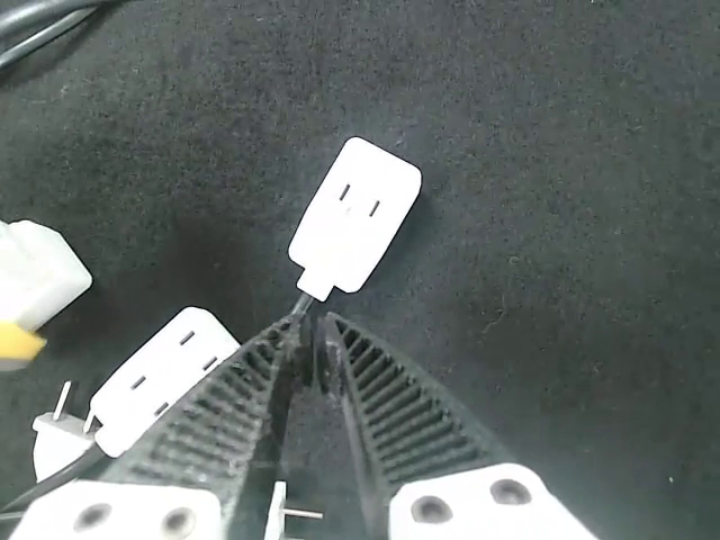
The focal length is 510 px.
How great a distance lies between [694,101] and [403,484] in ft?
0.616

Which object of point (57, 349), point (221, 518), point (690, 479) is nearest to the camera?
point (221, 518)

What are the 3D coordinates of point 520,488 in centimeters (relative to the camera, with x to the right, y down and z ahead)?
(2.5, 3.4, 7.8)

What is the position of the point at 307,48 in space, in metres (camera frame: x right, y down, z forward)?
(-0.019, -0.087, 0.209)

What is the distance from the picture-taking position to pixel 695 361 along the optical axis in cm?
17.6

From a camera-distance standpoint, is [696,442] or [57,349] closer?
[696,442]

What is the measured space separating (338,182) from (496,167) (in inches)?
2.45

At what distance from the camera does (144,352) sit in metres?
0.173

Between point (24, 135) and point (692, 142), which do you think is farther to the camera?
point (24, 135)

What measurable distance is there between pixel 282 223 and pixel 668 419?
15.2 centimetres

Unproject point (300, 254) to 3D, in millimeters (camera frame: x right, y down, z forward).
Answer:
(-18, -3, 177)

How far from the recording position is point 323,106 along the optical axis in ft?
0.670

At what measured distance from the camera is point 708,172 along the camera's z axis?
18.6 centimetres

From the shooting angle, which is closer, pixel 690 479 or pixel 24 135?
pixel 690 479

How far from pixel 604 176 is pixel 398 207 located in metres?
0.080

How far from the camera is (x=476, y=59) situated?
202 millimetres

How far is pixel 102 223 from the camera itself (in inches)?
8.04

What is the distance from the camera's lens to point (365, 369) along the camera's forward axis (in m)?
0.113

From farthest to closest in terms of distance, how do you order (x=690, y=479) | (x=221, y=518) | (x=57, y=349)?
(x=57, y=349)
(x=690, y=479)
(x=221, y=518)

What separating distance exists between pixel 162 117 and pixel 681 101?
20.1 centimetres

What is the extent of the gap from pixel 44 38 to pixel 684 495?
303mm

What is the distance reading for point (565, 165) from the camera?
191 mm

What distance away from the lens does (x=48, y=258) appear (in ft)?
0.609
